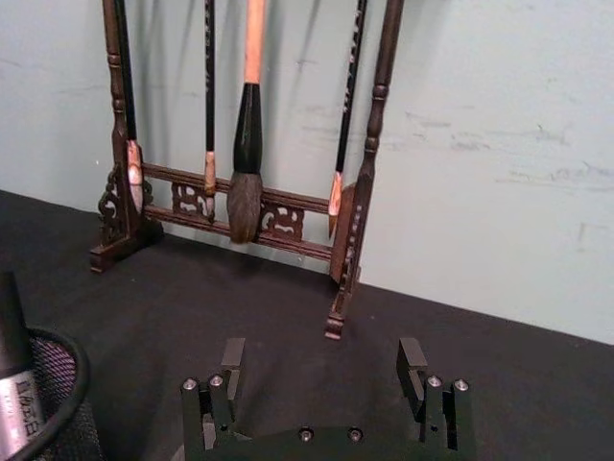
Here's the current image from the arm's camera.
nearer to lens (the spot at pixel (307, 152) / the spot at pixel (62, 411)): the spot at pixel (62, 411)
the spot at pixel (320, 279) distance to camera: 413 mm
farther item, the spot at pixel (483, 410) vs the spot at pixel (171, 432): the spot at pixel (483, 410)
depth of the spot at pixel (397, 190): 367 mm
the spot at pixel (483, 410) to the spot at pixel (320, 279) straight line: 196 mm
